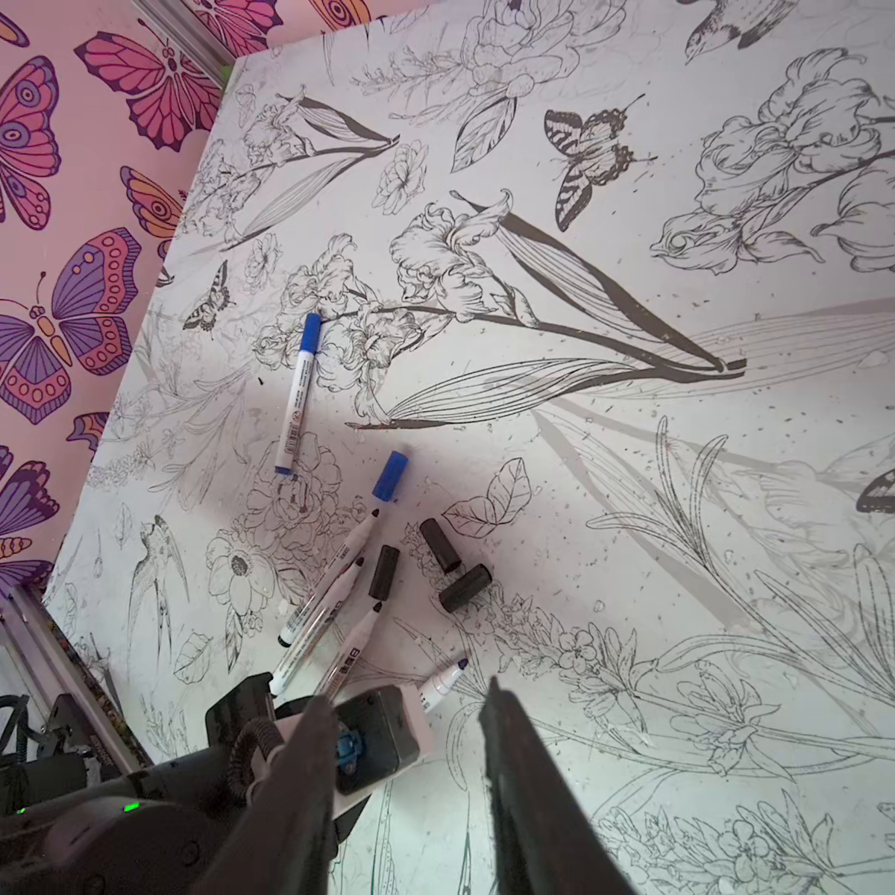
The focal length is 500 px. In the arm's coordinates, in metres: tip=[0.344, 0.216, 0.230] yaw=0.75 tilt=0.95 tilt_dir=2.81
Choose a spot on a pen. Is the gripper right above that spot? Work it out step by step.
Pen: at (289, 442)
Where the gripper would land: (629, 656)
Offset right in the image ≈ -0.250 m
Offset up in the image ≈ 0.156 m
Image right, in the arm's axes = (cos(yaw), sin(yaw)) = (cos(0.75), sin(0.75)) = (0.732, 0.682)
Image up, in the arm's axes = (-sin(yaw), cos(yaw)) = (-0.682, 0.732)
Move = offset right · image right + offset up · image up = -0.250 · (0.732, 0.682) + 0.156 · (-0.682, 0.732) = (-0.289, -0.056) m
Target = tip + move = (0.344, 0.216) + (-0.289, -0.056) = (0.055, 0.160) m
Distance to move = √((-0.289)² + (-0.056)²) = 0.294 m
Lined up (within 0.02 m)? 0.294 ≥ 0.02, so no
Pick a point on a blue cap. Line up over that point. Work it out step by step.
Blue cap: at (398, 461)
Where the gripper would land: (629, 656)
Offset right in the image ≈ -0.138 m
Offset up in the image ≈ 0.122 m
Image right, in the arm's axes = (cos(yaw), sin(yaw)) = (cos(0.75), sin(0.75)) = (0.732, 0.682)
Image up, in the arm's axes = (-sin(yaw), cos(yaw)) = (-0.682, 0.732)
Move = offset right · image right + offset up · image up = -0.138 · (0.732, 0.682) + 0.122 · (-0.682, 0.732) = (-0.184, -0.005) m
Target = tip + move = (0.344, 0.216) + (-0.184, -0.005) = (0.160, 0.211) m
Distance to move = √((-0.184)² + (-0.005)²) = 0.184 m
Lined up before moving (within 0.02 m)? 0.184 ≥ 0.02, so no
